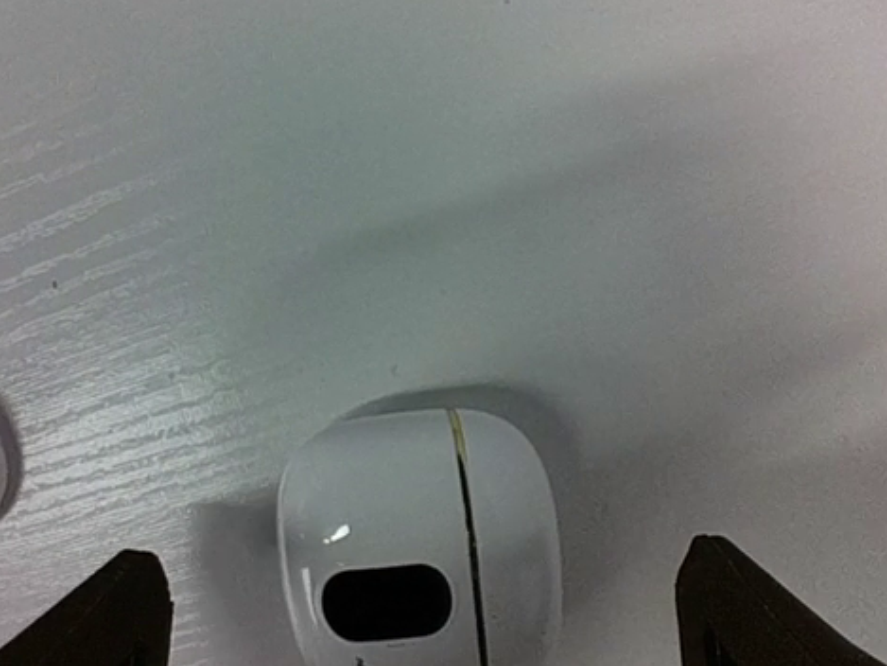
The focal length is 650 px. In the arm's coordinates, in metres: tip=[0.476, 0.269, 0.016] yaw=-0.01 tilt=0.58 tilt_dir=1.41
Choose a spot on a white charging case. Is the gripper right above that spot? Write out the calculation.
White charging case: pixel (420, 549)
Spot straight below the gripper: (417, 593)
Error right in the picture ≈ 0.000 m
Error up in the picture ≈ 0.009 m
Picture right, in the arm's axes = (cos(yaw), sin(yaw)) = (cos(-0.01), sin(-0.01)) = (1.000, -0.010)
Picture up, in the arm's axes = (-sin(yaw), cos(yaw)) = (0.010, 1.000)
Move = error right * picture right + error up * picture up = 0.000 * (1.000, -0.010) + 0.009 * (0.010, 1.000) = (0.000, 0.009) m
New position = tip + move = (0.476, 0.269) + (0.000, 0.009) = (0.476, 0.278) m
Distance to move = sqrt(0.000^2 + 0.009^2) = 0.009 m
Lined up (within 0.02 m)? 0.009 < 0.02, so yes
